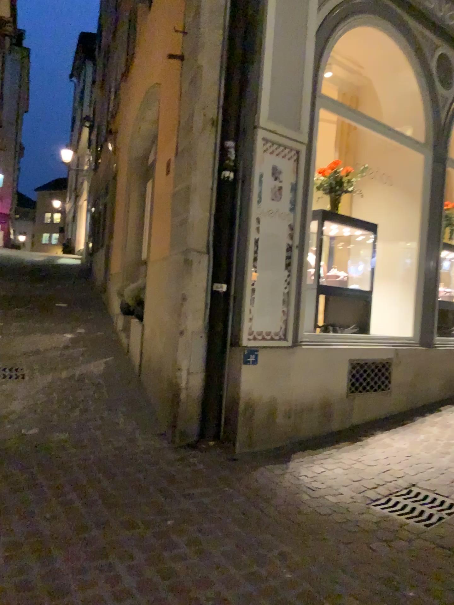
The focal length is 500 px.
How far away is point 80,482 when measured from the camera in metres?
2.82

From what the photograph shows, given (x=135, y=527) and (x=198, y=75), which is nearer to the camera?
(x=135, y=527)

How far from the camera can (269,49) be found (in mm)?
3773

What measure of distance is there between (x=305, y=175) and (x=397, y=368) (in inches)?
87.5

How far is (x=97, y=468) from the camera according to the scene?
303cm

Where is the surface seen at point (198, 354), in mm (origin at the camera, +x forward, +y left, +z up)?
(3729, 203, -434)

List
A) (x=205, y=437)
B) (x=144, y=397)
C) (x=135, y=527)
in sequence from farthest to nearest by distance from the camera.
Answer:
1. (x=144, y=397)
2. (x=205, y=437)
3. (x=135, y=527)

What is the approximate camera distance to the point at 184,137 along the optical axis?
4008mm

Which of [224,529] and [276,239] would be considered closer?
[224,529]

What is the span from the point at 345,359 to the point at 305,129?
6.58 ft

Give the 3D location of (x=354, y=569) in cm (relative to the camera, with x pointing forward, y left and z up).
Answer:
(218, -56, -119)

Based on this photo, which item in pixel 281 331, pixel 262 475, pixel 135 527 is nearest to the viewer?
pixel 135 527

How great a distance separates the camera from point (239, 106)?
3.81 meters

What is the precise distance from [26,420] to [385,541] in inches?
102

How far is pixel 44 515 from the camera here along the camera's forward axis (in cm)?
243

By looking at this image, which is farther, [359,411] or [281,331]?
[359,411]

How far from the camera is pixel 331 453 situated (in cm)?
376

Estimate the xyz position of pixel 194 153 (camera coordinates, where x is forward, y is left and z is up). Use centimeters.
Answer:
(387, 25, 109)

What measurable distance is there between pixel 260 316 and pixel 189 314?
548 mm

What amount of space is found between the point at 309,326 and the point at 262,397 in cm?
97

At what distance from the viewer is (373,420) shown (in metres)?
4.76

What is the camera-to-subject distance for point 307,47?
3971 millimetres

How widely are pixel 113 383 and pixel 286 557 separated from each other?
2.96m
